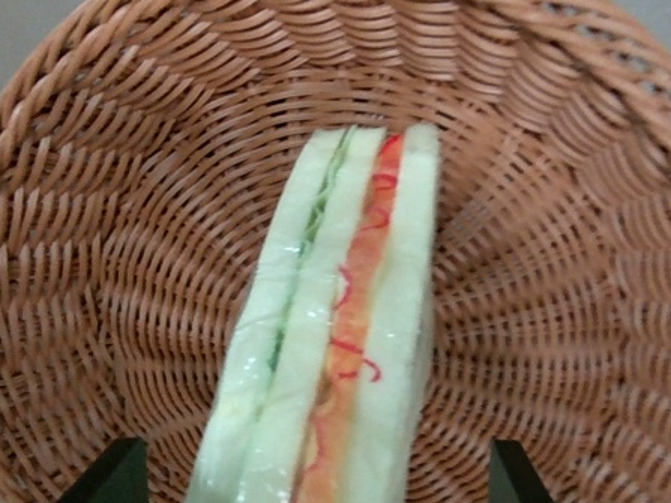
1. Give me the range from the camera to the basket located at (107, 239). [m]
0.250
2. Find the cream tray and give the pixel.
cream tray not visible
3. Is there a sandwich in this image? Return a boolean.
true
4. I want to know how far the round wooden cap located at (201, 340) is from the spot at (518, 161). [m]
no round wooden cap visible
